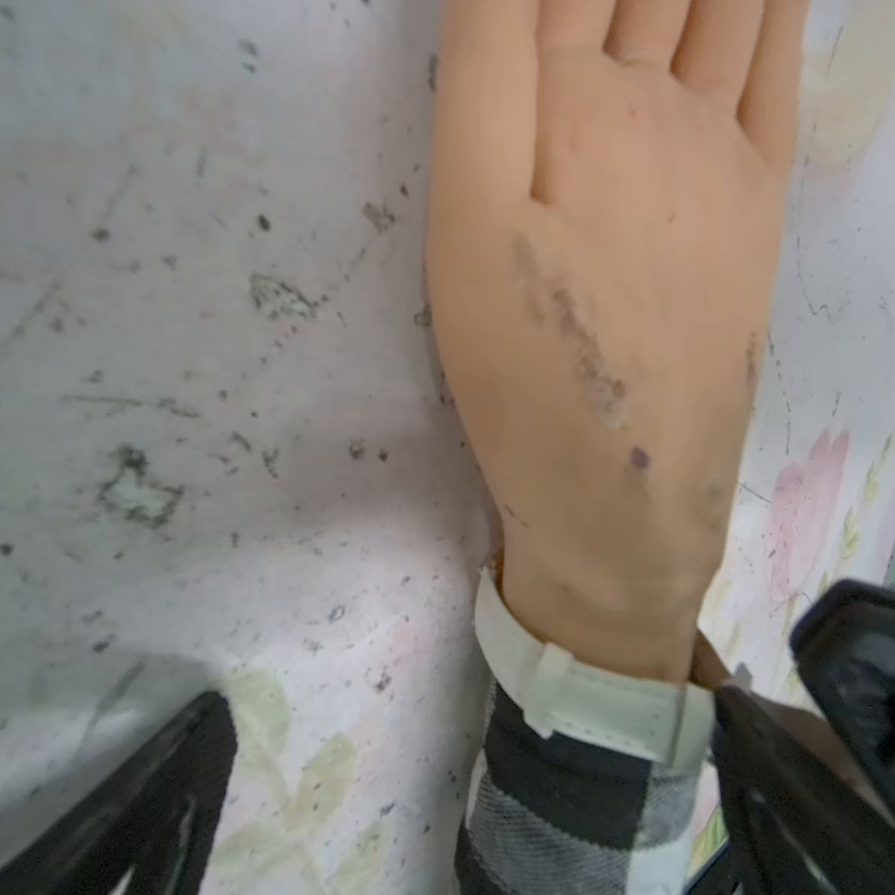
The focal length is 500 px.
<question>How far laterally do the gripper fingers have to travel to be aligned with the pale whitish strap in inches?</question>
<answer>Right by 1.4 inches</answer>
